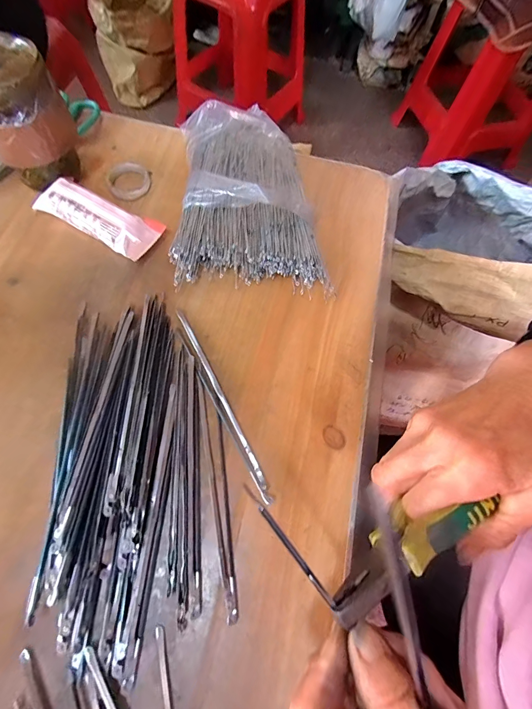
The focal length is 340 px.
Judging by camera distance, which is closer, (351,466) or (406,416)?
(351,466)

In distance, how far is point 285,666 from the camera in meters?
0.224

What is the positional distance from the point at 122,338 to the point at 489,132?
5.094 feet

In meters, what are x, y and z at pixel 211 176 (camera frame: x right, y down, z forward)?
(-0.056, -0.183, 0.346)

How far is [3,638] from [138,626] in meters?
0.086

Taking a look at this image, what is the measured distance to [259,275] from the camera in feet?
1.117

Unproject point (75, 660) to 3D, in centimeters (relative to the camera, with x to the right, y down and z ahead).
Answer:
(-12.0, 19.2, 21.2)

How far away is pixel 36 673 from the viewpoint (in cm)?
21.3

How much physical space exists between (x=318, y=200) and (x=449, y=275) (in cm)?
19.7

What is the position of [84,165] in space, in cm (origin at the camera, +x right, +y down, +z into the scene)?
(-21.0, -22.0, 39.2)

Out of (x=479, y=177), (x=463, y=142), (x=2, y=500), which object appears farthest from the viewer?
(x=463, y=142)

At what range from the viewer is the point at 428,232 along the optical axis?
74.1cm

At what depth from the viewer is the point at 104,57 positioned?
1401 millimetres

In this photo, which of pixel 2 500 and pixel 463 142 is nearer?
pixel 2 500

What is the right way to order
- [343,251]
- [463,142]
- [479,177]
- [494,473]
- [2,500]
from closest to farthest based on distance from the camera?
[494,473], [2,500], [343,251], [479,177], [463,142]

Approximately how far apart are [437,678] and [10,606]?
0.863 ft

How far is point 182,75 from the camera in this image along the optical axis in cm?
120.0

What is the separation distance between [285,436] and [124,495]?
12.9 cm

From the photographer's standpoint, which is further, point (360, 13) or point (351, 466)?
point (360, 13)

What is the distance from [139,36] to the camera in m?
1.217

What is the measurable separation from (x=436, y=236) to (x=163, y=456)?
74.9cm

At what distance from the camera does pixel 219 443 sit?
0.277m

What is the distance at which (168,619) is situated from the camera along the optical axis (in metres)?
0.228
